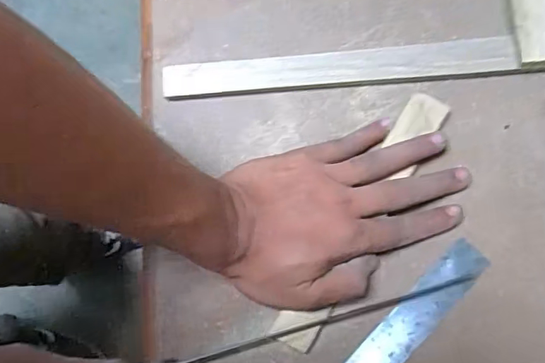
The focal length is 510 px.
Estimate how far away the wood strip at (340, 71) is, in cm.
38.4
